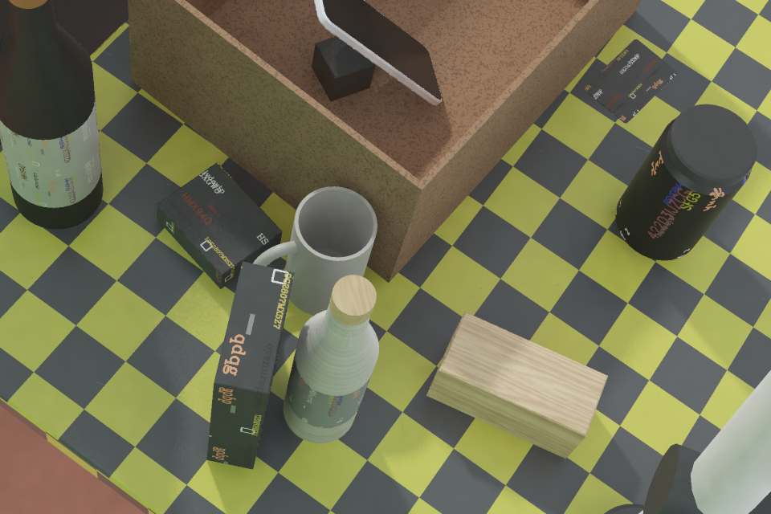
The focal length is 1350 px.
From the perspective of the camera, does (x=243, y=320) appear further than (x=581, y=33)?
No

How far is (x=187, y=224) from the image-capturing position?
113.4 cm

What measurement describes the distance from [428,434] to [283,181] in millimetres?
250

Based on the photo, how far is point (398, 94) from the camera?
49.27 inches

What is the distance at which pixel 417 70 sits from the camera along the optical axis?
4.008ft

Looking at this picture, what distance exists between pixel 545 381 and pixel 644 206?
0.621ft

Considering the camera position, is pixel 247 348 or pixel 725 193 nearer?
pixel 247 348

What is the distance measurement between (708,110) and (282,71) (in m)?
0.388

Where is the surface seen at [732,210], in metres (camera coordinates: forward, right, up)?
(1.253, 0.322, 0.044)

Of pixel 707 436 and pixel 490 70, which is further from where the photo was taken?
pixel 490 70

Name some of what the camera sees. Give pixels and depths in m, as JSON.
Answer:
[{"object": "box", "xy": [218, 224], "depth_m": 1.138}, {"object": "card", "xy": [630, 80], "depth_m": 1.299}]

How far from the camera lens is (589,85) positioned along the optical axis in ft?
4.232

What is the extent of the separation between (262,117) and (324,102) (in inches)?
5.58

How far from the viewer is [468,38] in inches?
50.79

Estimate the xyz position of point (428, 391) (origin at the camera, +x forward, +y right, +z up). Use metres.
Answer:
(1.119, 0.036, -0.112)

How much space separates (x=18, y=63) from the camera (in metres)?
0.953

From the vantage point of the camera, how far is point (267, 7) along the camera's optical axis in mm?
1272

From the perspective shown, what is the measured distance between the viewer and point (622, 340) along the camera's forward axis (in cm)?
117.8
